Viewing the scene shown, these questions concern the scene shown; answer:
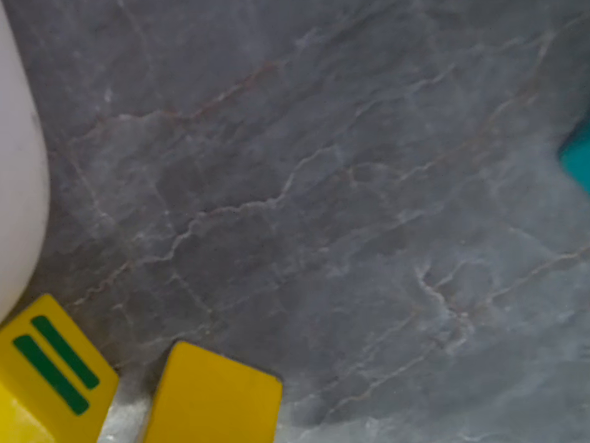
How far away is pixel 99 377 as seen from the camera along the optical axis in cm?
8.9

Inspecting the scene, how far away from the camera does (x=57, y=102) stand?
82 millimetres

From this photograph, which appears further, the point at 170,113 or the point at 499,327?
the point at 499,327

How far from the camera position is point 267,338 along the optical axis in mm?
103

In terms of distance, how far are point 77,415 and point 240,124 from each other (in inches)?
2.64

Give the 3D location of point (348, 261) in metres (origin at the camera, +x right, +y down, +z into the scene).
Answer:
(0.011, 0.009, 0.102)

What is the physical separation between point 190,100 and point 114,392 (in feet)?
0.21

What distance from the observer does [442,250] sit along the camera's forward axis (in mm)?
105

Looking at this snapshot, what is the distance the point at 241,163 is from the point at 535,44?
0.198ft

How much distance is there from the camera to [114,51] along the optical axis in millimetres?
83

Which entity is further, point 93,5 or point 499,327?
point 499,327

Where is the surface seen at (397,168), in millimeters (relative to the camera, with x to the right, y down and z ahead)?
(20, -10, 99)

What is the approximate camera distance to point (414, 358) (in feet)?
0.36

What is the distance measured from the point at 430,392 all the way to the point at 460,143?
5.6 centimetres

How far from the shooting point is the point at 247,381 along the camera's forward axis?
0.328ft

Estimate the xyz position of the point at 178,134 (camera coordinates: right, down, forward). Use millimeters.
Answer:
(-25, -18, 89)

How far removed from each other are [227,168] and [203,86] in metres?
0.02

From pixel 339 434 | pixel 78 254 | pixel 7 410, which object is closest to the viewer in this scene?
pixel 7 410

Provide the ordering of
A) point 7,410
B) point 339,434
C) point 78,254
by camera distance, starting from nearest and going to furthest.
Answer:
point 7,410 → point 78,254 → point 339,434

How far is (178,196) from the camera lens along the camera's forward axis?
0.09 meters

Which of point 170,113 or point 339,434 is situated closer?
point 170,113

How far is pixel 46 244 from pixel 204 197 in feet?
0.13

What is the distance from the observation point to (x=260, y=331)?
10.2 centimetres
